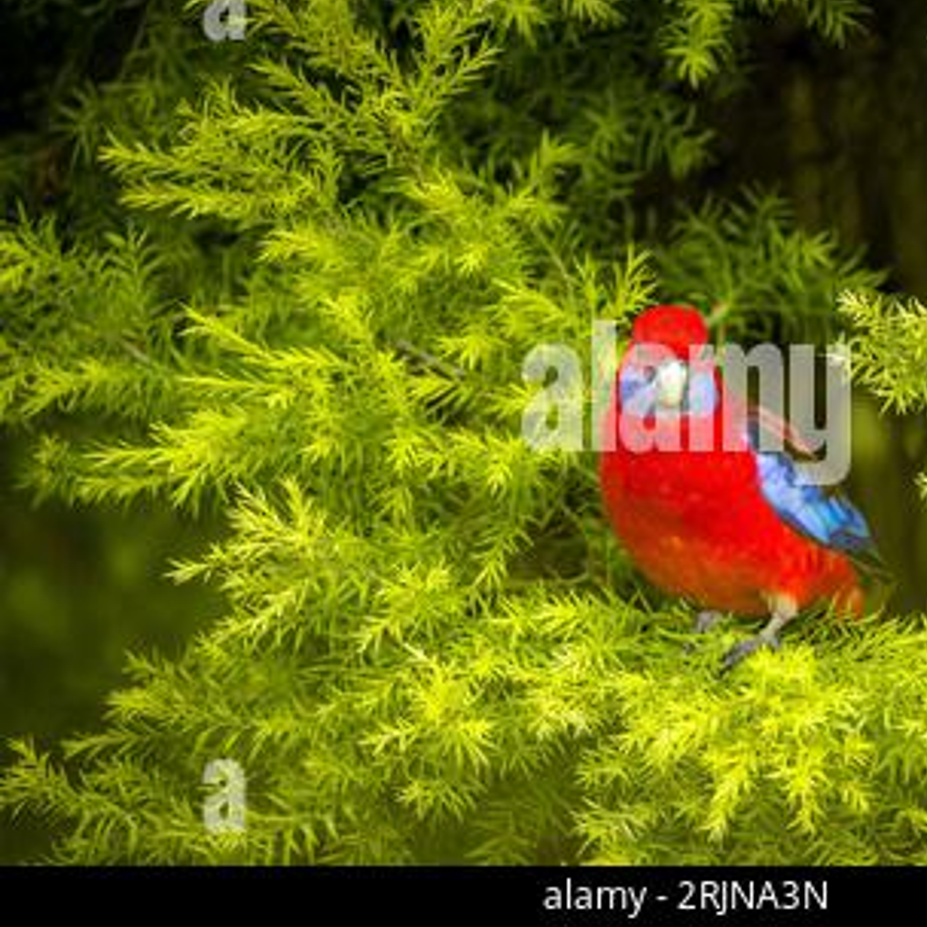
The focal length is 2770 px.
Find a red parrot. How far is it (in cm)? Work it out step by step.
Position in the image: (718, 489)
Edge pixels: (626, 355), (800, 608)
Apparent span = √((800 - 626)² + (608 - 355)²) = 307 px
True span ≈ 14.5 cm
Depth = focal length · true span / apparent span = 2770 · 14.5 / 307 = 130.8 cm
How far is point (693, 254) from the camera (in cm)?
155.9
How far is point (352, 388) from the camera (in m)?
1.345
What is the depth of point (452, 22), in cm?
135.2
